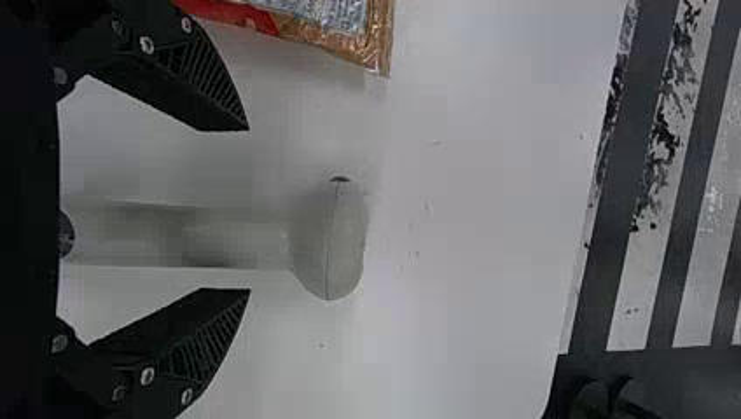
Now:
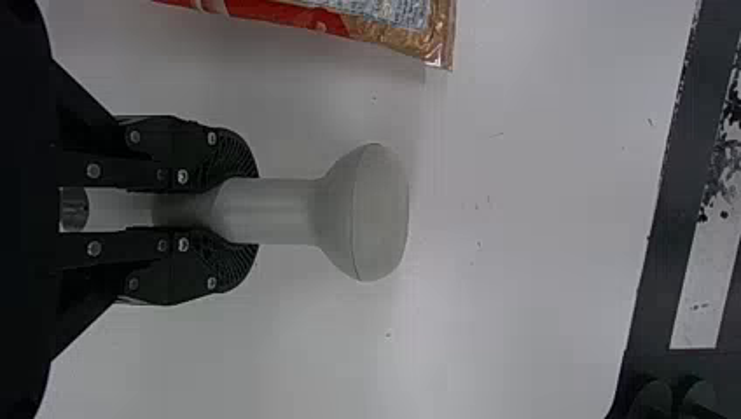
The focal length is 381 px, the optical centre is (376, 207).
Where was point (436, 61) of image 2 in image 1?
[373, 68]
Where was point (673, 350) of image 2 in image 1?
[609, 352]
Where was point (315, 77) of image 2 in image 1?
[246, 77]
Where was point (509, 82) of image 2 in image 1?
[448, 92]
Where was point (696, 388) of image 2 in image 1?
[628, 387]
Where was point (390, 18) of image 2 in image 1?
[323, 20]
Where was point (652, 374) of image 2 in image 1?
[592, 376]
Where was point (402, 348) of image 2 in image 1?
[337, 358]
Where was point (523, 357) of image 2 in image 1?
[460, 363]
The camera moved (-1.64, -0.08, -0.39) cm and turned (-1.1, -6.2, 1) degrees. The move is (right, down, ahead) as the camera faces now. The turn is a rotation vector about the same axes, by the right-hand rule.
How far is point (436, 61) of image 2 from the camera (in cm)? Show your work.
In image 1: (373, 68)
Lens distortion: small
Corrected for the turn = (373, 68) rotated by (1.1, 6.2, -1) degrees = (412, 59)
Disparity in x = 412 − 436 = -24 px
Pixels from centre = 412 − 376 = 36 px
Depth = (focal length × move right − pixels from centre × move ahead) / disparity = (381 × (-1.64) − 36 × (-0.39)) / (-24) = (-624.84 − (-14.04)) / (-24) = -610.8 / (-24) = 25.4 cm
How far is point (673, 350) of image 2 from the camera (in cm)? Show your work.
In image 1: (609, 352)
Lens distortion: small
Corrected for the turn = (609, 352) rotated by (1.1, 6.2, -1) degrees = (671, 350)
Disparity in x = 671 − 673 = -2 px, too small to triangulate
Depth by eye ≈ 180.1 cm
